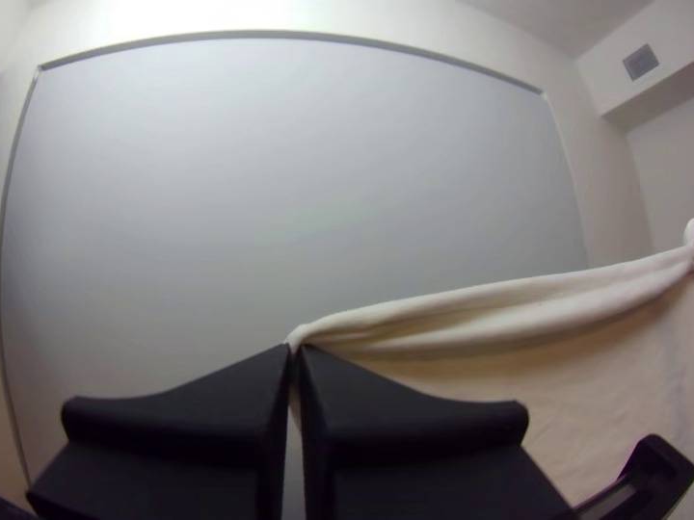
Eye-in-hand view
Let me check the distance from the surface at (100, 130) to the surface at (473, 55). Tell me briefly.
The 3D distance between the surface at (100, 130) and the surface at (473, 55) comes to 123.5 cm.
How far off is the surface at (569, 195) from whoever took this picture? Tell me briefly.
The camera is separated from the surface at (569, 195) by 102.6 cm.
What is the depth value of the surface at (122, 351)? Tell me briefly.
From the viewpoint of this photo, the surface at (122, 351) is 58.3 cm away.
